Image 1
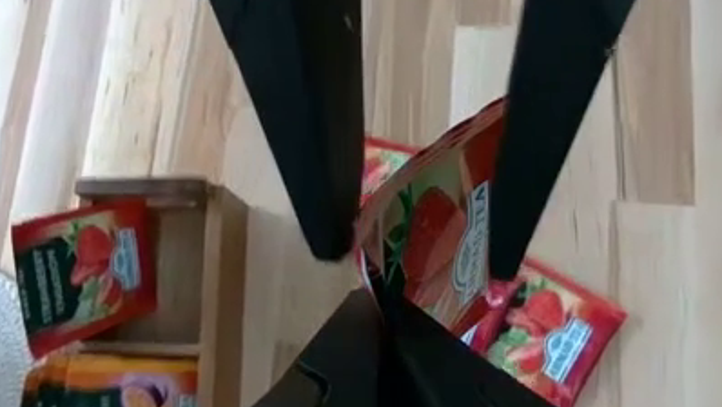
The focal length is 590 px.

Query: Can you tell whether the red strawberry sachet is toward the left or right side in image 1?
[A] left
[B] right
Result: [A] left
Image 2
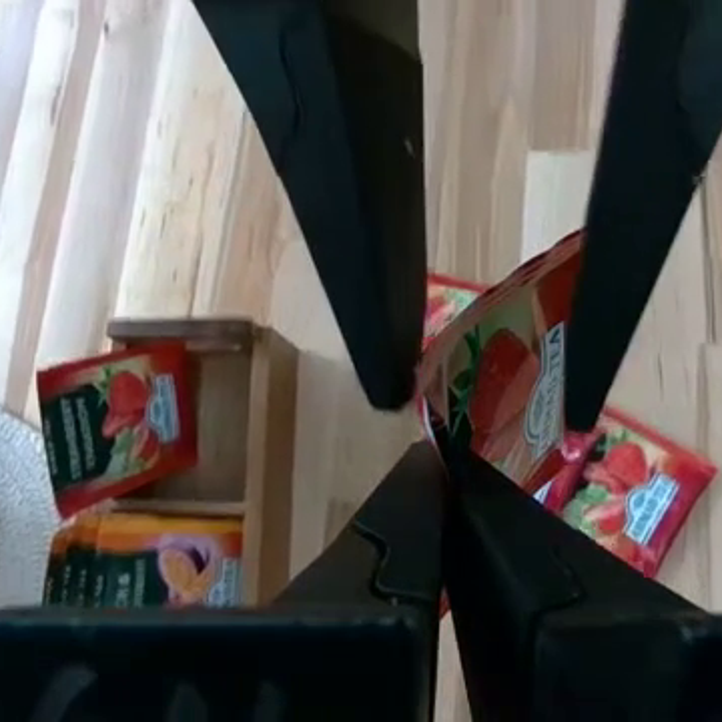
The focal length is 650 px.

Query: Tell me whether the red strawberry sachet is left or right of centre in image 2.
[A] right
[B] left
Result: [B] left
